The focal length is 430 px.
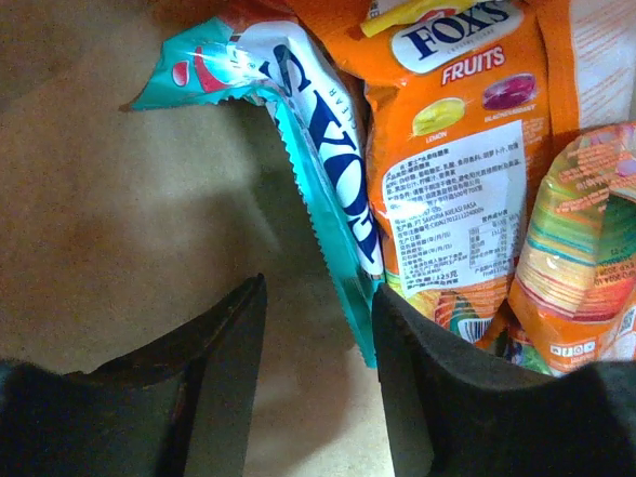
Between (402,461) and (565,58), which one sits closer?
(402,461)

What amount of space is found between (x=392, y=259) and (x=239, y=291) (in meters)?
0.056

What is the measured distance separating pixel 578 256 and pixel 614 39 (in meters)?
0.068

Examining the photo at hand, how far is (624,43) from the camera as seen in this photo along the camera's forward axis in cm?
13.0

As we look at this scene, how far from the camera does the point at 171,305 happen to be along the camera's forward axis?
0.472 ft

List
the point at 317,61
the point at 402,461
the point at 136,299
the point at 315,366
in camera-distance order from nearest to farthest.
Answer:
the point at 402,461 < the point at 317,61 < the point at 136,299 < the point at 315,366

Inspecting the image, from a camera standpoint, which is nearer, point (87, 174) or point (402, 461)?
point (402, 461)

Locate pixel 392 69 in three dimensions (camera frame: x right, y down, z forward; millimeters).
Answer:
(20, -46, 114)

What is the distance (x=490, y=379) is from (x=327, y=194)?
0.078 metres

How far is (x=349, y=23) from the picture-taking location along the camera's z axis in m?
0.114

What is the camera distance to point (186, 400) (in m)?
0.066

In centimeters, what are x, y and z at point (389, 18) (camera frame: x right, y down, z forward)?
(1.8, -5.6, 10.8)

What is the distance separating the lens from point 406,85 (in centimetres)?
11.5

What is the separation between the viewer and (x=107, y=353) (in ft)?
0.440

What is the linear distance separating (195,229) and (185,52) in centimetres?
5.8

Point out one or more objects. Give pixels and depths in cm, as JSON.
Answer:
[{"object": "teal packet", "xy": [318, 161], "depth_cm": 12.8}]

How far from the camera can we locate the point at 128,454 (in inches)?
2.11

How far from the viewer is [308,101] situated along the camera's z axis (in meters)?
0.121
